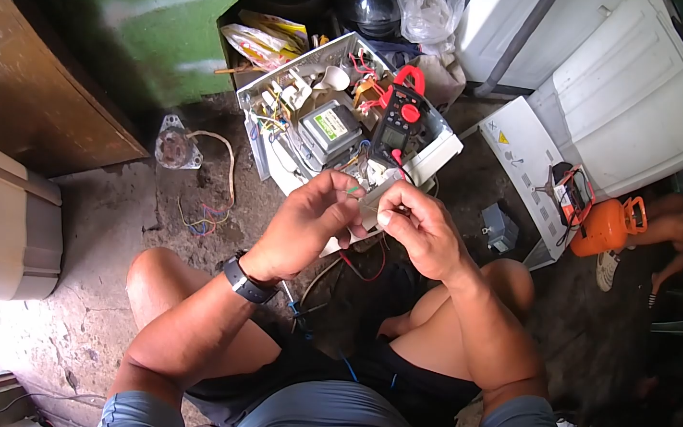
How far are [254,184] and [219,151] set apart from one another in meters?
0.16

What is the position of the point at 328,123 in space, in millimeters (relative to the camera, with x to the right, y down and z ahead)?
(-19, -131, 417)

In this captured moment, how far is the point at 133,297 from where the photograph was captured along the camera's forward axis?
13.87 inches

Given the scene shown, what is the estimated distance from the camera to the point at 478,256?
3.033ft

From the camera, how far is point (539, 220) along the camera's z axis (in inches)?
27.53

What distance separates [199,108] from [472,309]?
87.4 cm

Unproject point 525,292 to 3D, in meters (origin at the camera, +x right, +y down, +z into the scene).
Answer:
(0.284, 0.128, 0.382)

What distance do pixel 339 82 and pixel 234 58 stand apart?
379mm

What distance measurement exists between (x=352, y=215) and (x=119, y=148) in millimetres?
778

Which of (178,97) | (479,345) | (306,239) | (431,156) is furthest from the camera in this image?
(178,97)

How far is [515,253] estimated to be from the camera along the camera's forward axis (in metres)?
0.93

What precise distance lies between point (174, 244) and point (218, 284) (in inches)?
23.01

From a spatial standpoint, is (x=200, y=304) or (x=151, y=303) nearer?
(x=200, y=304)

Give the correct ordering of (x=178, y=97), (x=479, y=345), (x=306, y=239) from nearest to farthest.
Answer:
(x=306, y=239), (x=479, y=345), (x=178, y=97)

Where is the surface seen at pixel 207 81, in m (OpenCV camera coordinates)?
(-0.352, -0.346, 0.667)

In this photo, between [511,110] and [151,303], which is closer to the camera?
[151,303]

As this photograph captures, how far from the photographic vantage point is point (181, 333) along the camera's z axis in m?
0.29

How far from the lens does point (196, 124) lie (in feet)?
2.64

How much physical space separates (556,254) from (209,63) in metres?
1.07

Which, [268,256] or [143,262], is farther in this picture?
[143,262]

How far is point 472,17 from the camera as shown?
2.093ft

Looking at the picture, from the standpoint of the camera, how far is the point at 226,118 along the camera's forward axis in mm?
837

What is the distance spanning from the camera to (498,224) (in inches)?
34.13
